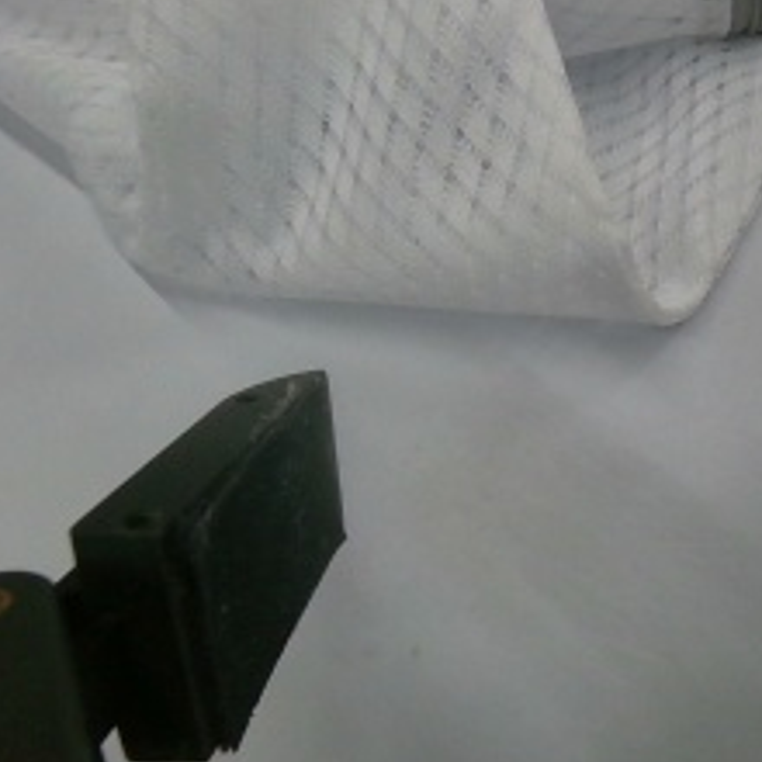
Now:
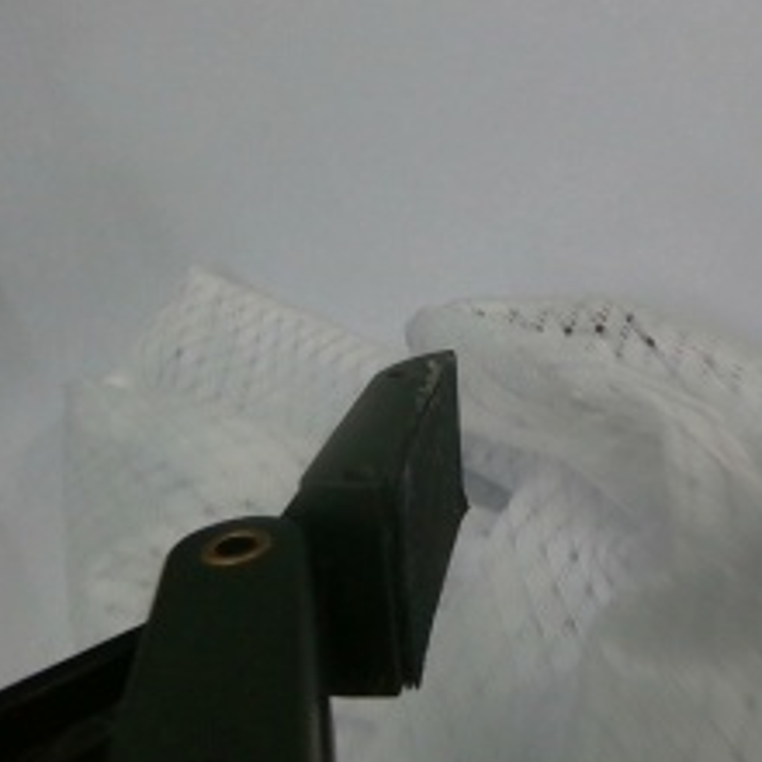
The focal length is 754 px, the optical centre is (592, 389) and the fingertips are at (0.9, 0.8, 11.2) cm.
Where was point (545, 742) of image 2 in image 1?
[275, 10]
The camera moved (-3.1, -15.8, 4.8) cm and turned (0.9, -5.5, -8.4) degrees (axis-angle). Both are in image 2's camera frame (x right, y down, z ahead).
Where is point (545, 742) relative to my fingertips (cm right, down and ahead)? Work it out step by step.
Same point in image 1: (275, 10)
Lens distortion: small
With the camera's turn undone = (275, 10) rotated by (-0.9, 5.5, 8.4) degrees = (414, 1)
Disparity in y = 1 − 742 = -741 px
Pixels from centre = 1 − 389 = -388 px
Depth = (focal length × move down − pixels from centre × move ahead) ÷ disparity = (754 × (-15.8) − (-388) × 4.8) ÷ (-741) = (-11913.2 − (-1862.4)) ÷ (-741) = -10050.8 ÷ (-741) = 13.6 cm
Right of the camera = (x − centre x) × depth ÷ focal length = (545 − 592) × 13.6 ÷ 754 = -0.8 cm
Down from the camera = (y − centre y) × depth ÷ focal length = (742 − 389) × 13.6 ÷ 754 = 6.4 cm
From the fingertips = (right, down, depth) − fingertips = (-0.8, 6.4, 13.6) − (0.9, 0.8, 11.2) = (-1.7, 5.6, 2.4) cm
Between the fingers? no
